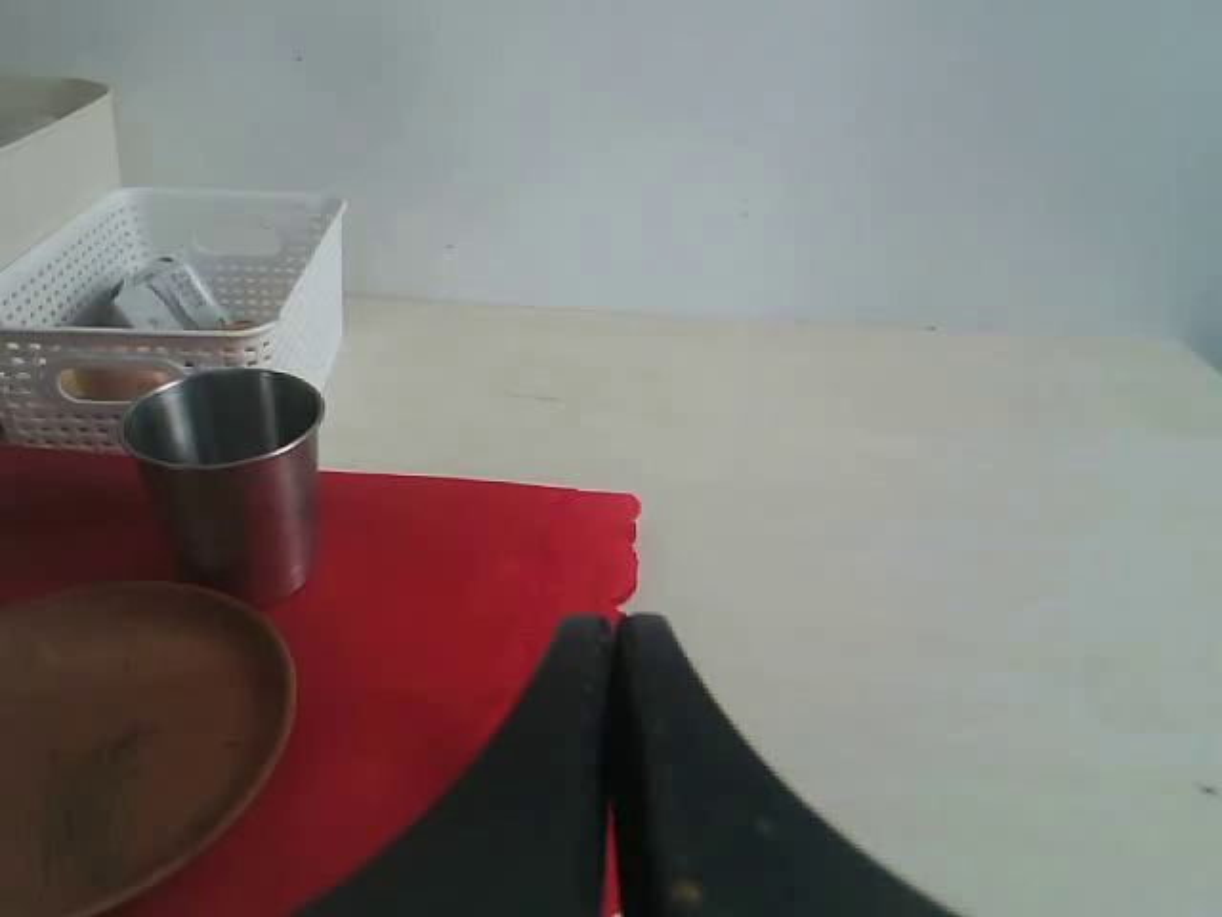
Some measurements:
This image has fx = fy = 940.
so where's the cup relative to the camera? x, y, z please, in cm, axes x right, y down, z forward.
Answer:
(-17.0, 1.1, 41.8)
